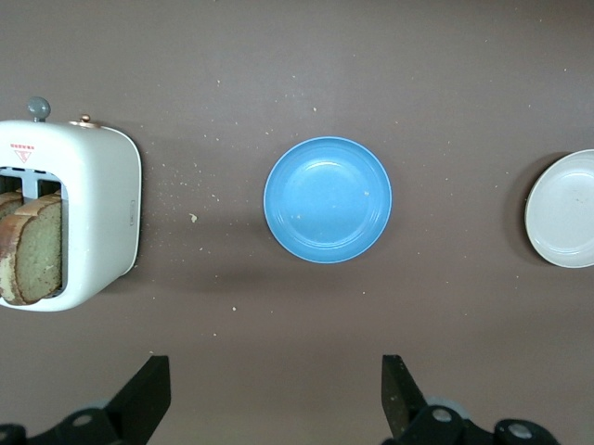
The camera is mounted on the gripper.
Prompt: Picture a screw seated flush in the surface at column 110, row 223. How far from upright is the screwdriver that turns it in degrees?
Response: 89

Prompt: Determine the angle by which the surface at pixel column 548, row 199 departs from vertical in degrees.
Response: 84

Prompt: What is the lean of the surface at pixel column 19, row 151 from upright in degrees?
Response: 87

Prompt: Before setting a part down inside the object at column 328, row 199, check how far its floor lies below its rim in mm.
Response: 16

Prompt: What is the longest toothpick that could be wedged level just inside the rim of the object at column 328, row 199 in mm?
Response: 186

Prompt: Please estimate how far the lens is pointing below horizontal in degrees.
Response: 78

